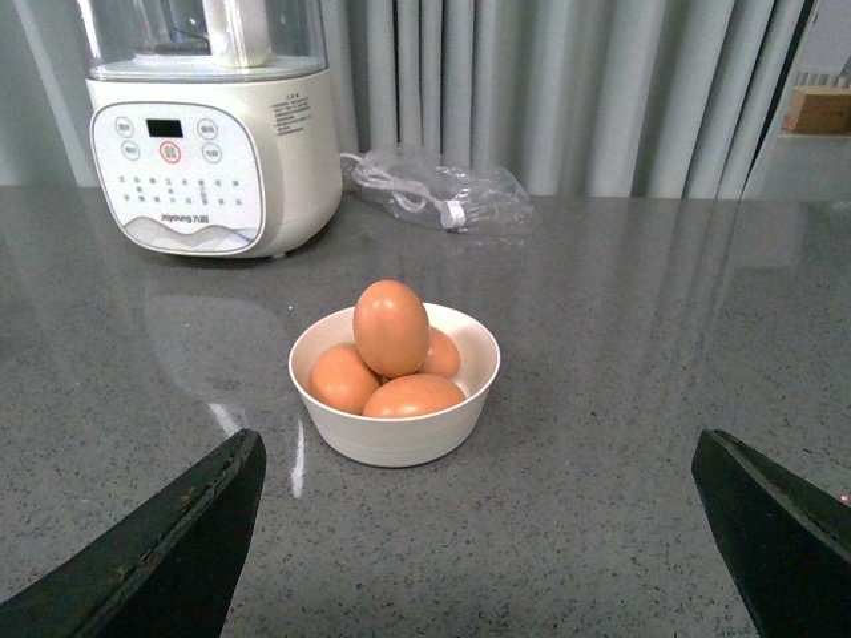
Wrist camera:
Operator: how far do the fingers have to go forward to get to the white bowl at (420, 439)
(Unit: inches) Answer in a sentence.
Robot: Measured along the approach axis, the fingertips are short of the white bowl at (420, 439) by 5.1 in.
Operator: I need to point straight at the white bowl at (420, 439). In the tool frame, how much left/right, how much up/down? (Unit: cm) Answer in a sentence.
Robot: The in-plane displacement from the gripper axis to the white bowl at (420, 439) amounts to 1.1 cm to the left and 11.6 cm down.
